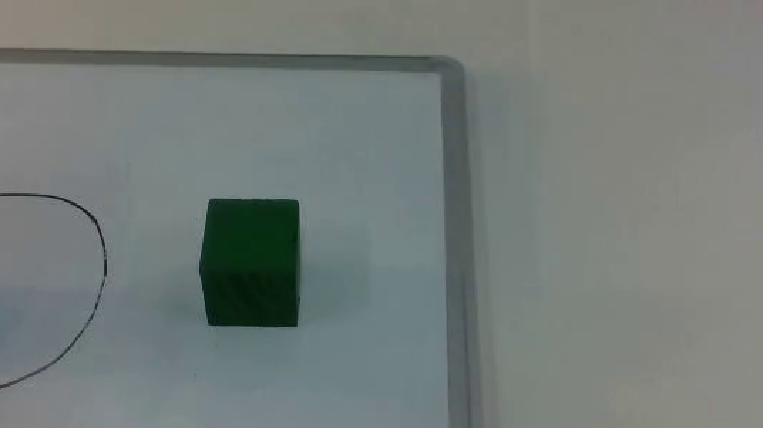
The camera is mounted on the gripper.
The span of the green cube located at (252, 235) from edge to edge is 0.050 m.
